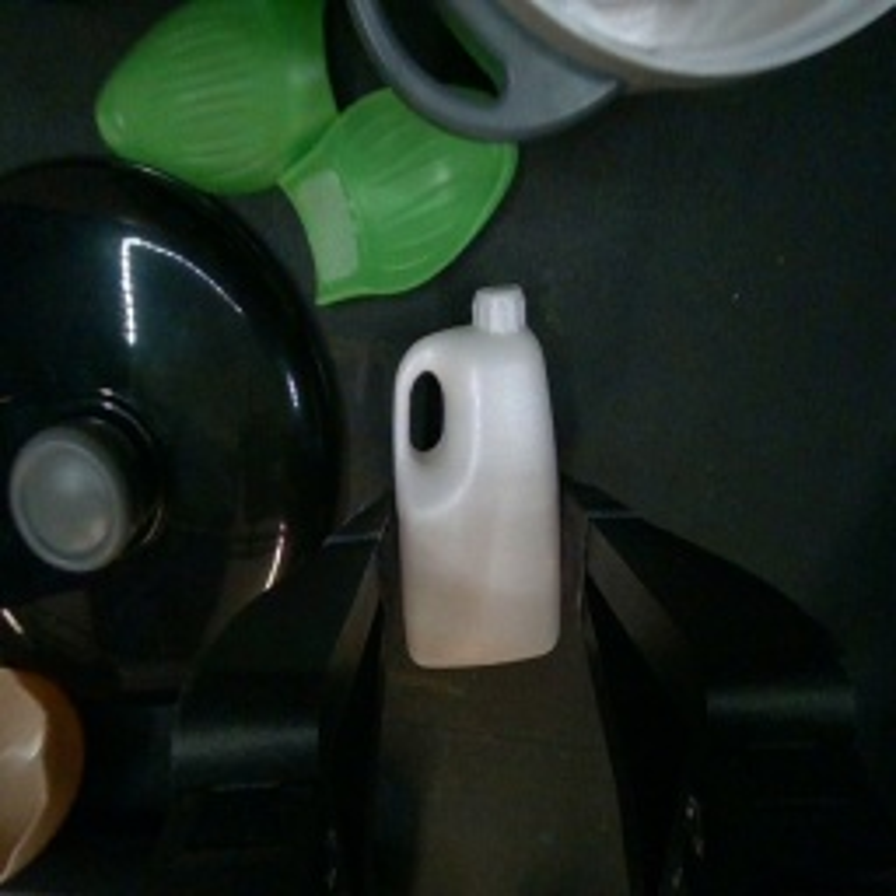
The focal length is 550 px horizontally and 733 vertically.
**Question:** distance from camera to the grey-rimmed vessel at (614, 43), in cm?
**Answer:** 9 centimetres.

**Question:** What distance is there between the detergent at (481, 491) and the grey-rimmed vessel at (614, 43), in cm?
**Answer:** 7 centimetres.

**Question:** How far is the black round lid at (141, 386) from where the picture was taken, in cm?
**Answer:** 13 centimetres.

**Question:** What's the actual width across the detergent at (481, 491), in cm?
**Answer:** 4 centimetres.

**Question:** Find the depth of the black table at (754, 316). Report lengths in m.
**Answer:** 0.15 metres.

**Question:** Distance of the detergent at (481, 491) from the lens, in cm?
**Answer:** 13 centimetres.

